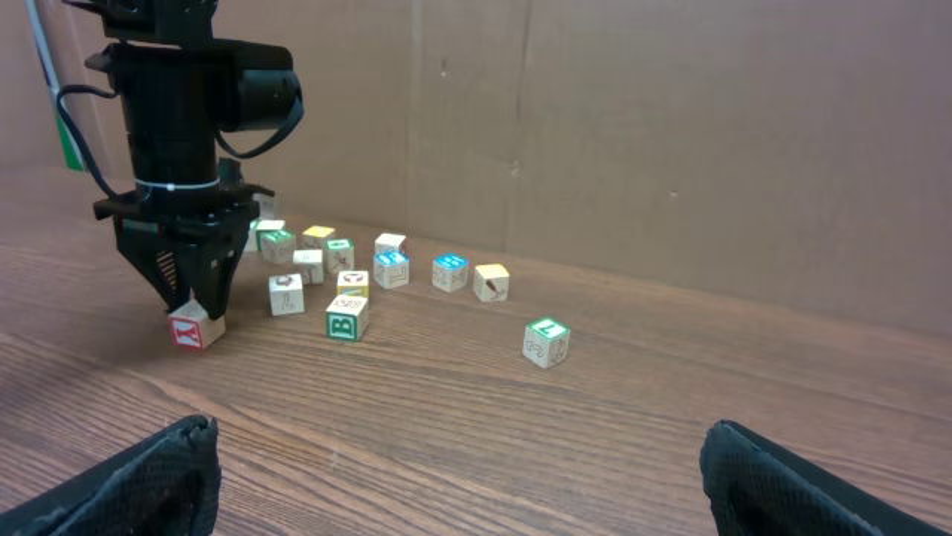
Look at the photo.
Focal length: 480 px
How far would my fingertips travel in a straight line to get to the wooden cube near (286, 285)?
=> About 418 millimetres
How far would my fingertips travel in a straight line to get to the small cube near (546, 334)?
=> About 331 millimetres
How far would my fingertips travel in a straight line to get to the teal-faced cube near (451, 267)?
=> About 437 millimetres
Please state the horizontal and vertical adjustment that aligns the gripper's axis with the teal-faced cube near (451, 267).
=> Left by 25 millimetres, then down by 150 millimetres
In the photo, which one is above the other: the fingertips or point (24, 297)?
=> Point (24, 297)
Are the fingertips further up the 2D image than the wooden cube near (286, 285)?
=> No
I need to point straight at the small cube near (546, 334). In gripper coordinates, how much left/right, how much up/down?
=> Right by 63 millimetres, then down by 156 millimetres
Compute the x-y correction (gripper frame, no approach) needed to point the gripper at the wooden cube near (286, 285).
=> Left by 184 millimetres, then down by 141 millimetres
